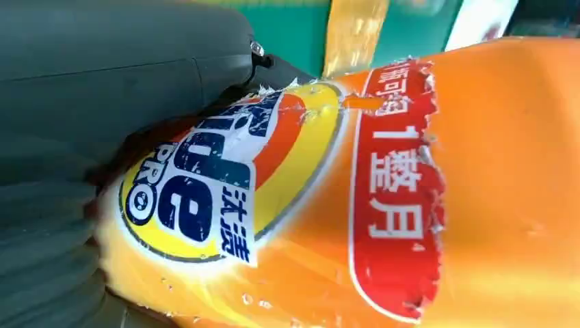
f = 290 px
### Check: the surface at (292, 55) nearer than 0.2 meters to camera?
No.

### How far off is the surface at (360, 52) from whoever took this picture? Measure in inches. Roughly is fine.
Measured from the camera, the surface at (360, 52) is 17 inches away.

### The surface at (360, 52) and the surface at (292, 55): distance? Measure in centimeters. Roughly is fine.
Going straight from the surface at (360, 52) to the surface at (292, 55) covers 13 centimeters.

